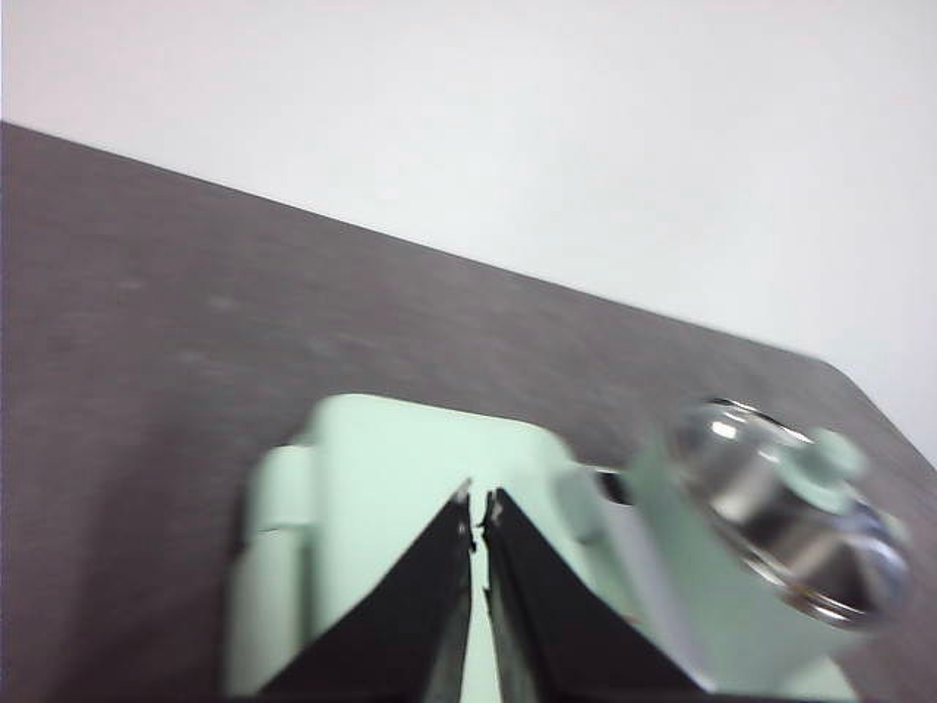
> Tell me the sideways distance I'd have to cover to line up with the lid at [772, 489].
Right: 16.1 cm.
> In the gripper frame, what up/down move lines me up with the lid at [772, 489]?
Down: 13.1 cm.
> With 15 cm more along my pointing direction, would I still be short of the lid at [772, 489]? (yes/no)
Yes.
